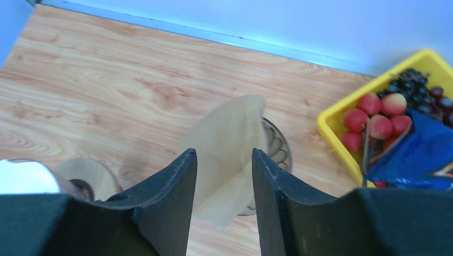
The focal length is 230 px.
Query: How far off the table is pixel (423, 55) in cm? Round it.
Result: About 7cm
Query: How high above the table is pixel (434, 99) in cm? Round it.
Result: About 4cm
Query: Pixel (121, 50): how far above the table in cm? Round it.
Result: About 0cm
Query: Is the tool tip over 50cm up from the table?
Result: No
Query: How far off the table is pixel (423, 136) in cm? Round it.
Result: About 9cm
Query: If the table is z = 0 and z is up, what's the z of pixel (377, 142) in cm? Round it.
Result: About 6cm
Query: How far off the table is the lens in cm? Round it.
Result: About 45cm
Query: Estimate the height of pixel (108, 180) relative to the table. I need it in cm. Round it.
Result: About 15cm
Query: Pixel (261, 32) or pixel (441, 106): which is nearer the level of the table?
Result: Pixel (261, 32)
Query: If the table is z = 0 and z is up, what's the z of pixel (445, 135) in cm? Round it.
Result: About 9cm
